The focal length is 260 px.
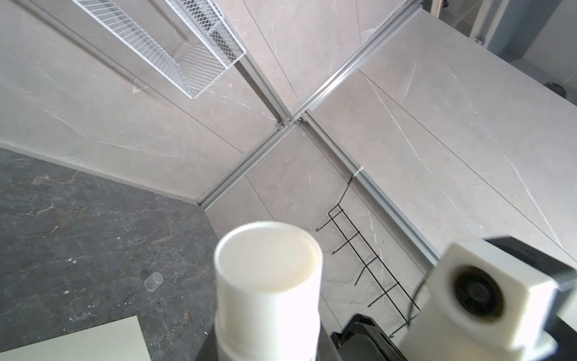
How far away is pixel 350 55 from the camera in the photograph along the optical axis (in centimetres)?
87.3

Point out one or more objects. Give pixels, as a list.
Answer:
- small clear cap (153,281)

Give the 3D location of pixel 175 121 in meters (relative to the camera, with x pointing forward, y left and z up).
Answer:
(0.632, 0.284, 0.136)

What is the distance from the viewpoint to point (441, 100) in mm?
773

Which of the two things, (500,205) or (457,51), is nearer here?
(500,205)

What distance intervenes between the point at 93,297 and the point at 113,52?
1.289 ft

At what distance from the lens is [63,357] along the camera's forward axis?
304 mm

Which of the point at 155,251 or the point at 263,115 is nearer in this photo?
the point at 155,251

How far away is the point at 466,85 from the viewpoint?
2.493 feet

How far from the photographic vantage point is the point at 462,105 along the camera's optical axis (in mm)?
751

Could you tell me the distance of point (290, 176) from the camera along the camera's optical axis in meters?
0.875

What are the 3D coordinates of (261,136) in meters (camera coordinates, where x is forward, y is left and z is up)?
(0.895, 0.095, 0.142)

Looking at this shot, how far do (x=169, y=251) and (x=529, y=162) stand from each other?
2.889ft

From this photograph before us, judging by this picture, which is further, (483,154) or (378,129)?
(378,129)

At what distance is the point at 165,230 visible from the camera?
644 mm

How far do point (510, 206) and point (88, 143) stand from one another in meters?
0.970

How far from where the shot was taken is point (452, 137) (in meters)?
0.740

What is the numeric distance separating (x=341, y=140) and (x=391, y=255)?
0.348 metres
